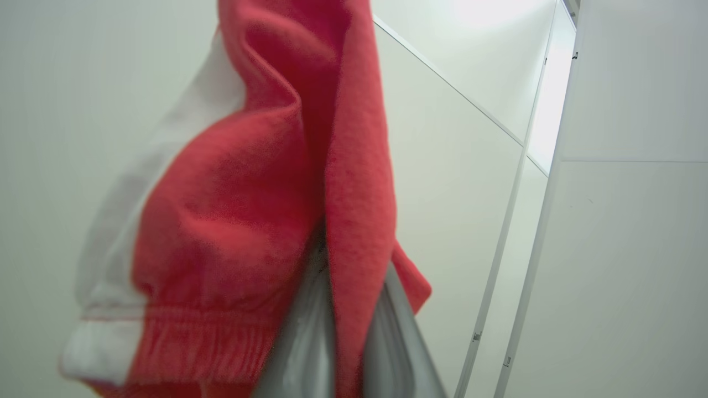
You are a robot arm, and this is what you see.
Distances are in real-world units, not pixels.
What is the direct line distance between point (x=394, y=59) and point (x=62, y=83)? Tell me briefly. I get 643 mm.
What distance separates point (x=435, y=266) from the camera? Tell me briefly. I'd estimate 859 mm.
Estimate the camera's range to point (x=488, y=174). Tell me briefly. About 963 mm from the camera.
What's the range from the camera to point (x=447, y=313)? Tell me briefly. About 932 mm.
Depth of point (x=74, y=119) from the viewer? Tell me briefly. About 387 mm from the camera.
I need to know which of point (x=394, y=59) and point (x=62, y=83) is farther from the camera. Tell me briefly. Point (x=394, y=59), I'd say.
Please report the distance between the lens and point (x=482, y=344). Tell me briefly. Point (x=482, y=344) sits about 1066 mm away.
